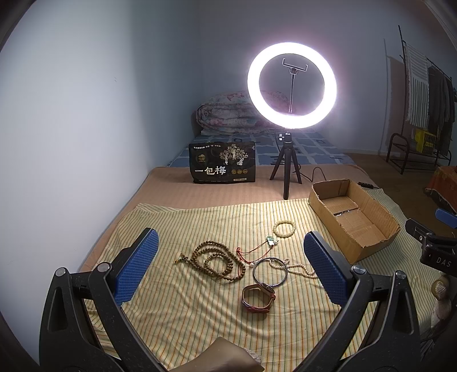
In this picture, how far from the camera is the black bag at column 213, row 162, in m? Around 0.622 meters.
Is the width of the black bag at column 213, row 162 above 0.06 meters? Yes.
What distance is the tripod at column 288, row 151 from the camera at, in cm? Around 52.8 centimeters.
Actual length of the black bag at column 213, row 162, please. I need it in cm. Around 23.5 centimeters.
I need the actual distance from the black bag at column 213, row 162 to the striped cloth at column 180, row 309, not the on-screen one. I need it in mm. Around 480 millimeters.
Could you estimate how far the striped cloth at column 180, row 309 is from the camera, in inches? Around 9.9 inches.
